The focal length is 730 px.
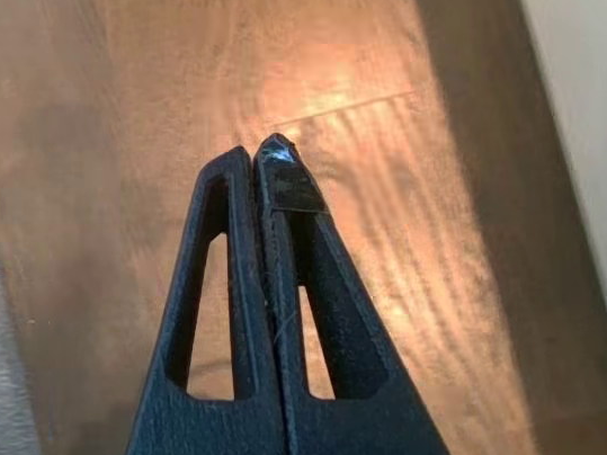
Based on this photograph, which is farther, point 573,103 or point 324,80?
point 324,80

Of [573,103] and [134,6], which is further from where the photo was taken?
[134,6]

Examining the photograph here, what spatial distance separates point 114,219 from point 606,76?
40.0 centimetres

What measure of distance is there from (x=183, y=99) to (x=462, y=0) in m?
0.27

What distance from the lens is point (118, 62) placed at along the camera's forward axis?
636 millimetres

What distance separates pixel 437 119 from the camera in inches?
26.07

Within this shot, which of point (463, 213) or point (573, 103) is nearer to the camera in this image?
point (573, 103)

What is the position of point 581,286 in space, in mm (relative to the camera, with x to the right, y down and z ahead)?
(237, 51, 673)

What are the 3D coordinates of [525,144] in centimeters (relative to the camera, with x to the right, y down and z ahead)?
(19.1, -7.4, 66.9)

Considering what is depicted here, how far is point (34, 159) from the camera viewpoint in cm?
62.7

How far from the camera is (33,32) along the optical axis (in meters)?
0.63

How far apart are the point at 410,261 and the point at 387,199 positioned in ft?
0.19

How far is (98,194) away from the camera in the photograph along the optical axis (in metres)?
0.63

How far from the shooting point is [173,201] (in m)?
0.64

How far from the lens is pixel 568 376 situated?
0.67 m

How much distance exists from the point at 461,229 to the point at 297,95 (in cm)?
18.6

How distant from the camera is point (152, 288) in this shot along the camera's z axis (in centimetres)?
63.7

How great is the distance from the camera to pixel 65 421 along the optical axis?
0.63 metres

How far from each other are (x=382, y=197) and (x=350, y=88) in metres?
0.10

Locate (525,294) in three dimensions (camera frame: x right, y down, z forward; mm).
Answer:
(189, 58, 669)

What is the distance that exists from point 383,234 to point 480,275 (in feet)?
0.30
